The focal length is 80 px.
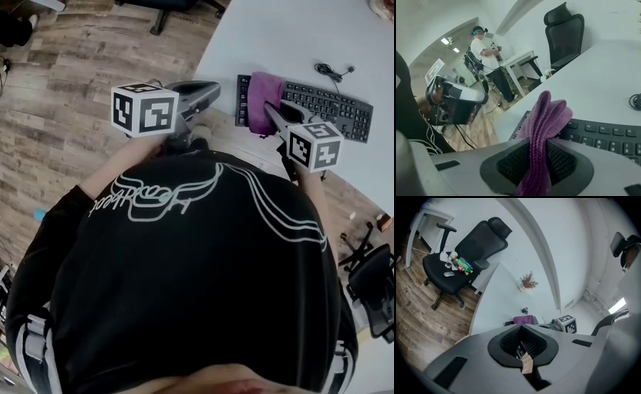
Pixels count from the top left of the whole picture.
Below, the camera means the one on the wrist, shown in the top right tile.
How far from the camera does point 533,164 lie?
8.5 cm

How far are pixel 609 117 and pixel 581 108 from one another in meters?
0.06

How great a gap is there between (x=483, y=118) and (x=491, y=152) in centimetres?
221.0

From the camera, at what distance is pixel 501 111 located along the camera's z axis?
1861 millimetres

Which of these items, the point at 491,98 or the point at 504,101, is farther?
the point at 491,98

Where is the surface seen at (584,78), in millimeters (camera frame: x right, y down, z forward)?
(192, -59, 198)

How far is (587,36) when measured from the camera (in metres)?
0.52

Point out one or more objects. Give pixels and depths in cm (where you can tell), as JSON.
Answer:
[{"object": "keyboard", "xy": [639, 143]}, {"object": "purple cloth", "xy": [545, 115], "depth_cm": 9.7}]

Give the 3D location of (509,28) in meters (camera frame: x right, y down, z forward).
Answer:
(-0.256, -1.417, 1.492)

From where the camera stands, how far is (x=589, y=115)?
118 mm

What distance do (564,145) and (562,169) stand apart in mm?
24

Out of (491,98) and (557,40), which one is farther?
(491,98)

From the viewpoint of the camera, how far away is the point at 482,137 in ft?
5.06

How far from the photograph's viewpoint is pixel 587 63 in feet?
0.83

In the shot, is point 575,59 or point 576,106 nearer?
point 576,106

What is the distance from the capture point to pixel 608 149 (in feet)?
0.18

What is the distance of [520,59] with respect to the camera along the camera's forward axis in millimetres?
1386

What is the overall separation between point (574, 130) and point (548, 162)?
5.9 cm
